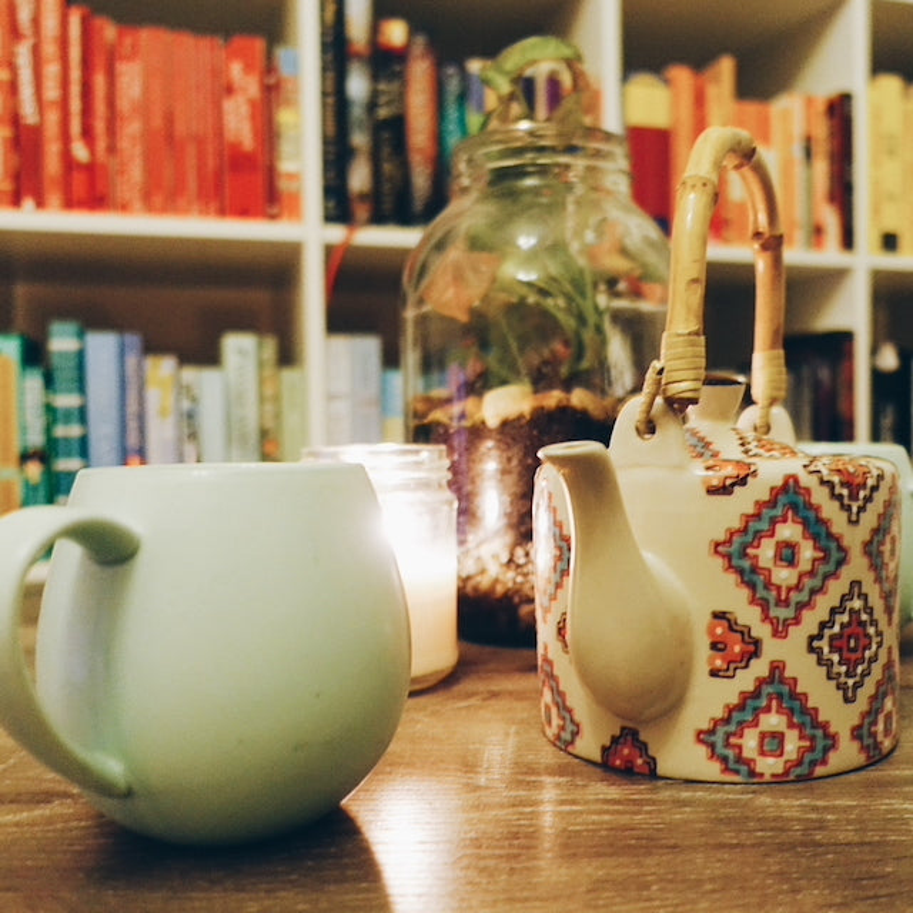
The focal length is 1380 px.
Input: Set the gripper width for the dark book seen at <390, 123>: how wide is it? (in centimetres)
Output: About 2.5cm across.
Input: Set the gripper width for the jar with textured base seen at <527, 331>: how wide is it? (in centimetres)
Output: About 13.1cm across.
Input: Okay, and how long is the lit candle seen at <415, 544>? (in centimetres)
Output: around 10.7cm
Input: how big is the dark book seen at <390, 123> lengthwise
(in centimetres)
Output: Maybe 17.2cm.
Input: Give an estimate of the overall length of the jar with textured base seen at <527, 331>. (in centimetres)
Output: 31.0cm end to end.
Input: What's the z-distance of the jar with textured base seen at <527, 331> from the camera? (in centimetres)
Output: 72.5cm.
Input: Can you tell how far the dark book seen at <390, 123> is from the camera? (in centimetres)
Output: It's about 116.8cm away.
